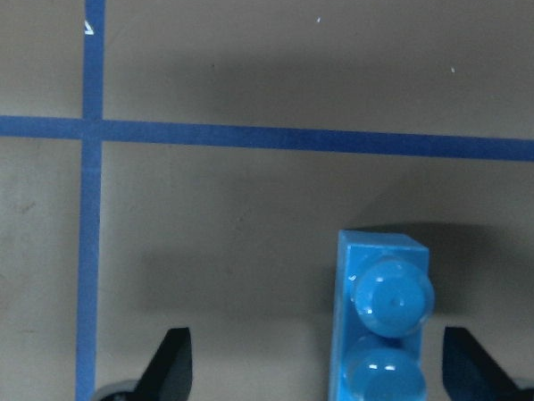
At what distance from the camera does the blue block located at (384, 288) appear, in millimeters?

I'd estimate 127 millimetres.

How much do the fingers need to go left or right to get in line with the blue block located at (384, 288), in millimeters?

17 millimetres to the right to line up with the blue block located at (384, 288).

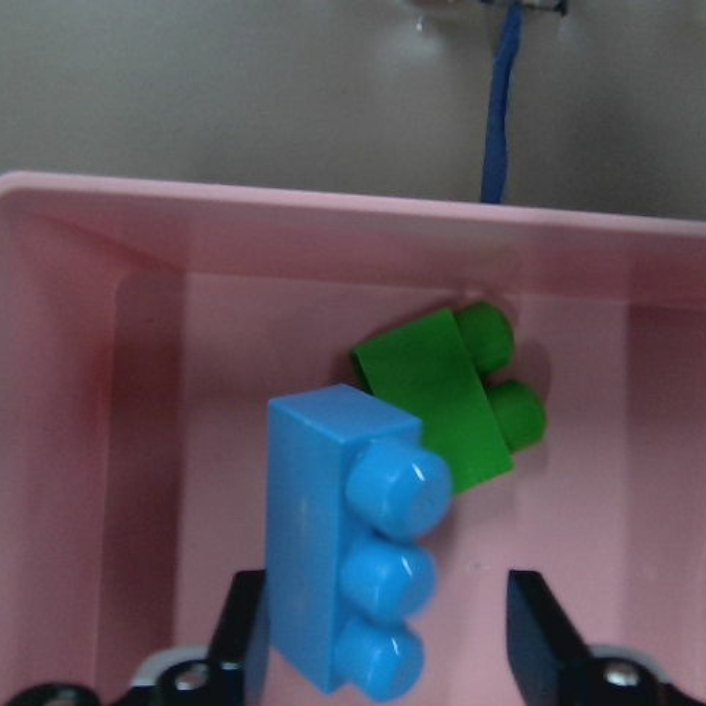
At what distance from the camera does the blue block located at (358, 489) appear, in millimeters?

I'd estimate 188 millimetres.

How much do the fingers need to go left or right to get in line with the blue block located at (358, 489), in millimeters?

8 millimetres to the left to line up with the blue block located at (358, 489).

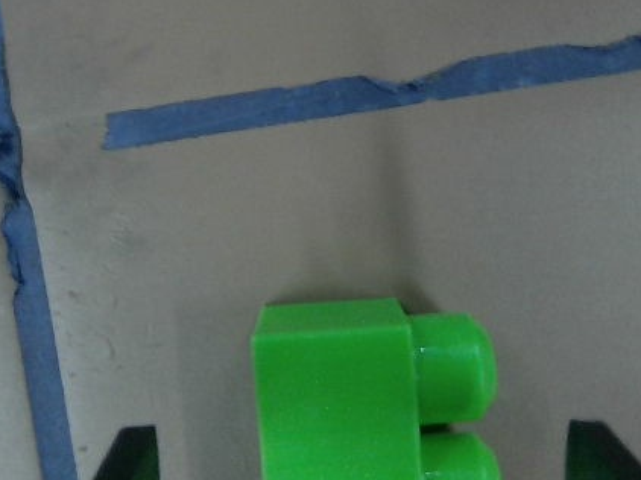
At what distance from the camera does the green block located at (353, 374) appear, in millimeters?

I'd estimate 165 millimetres.

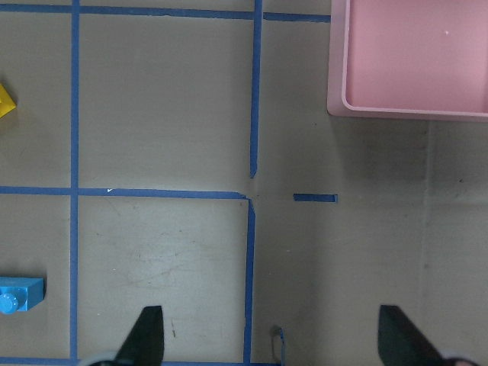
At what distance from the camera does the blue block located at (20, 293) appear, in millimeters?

I'd estimate 441 millimetres.

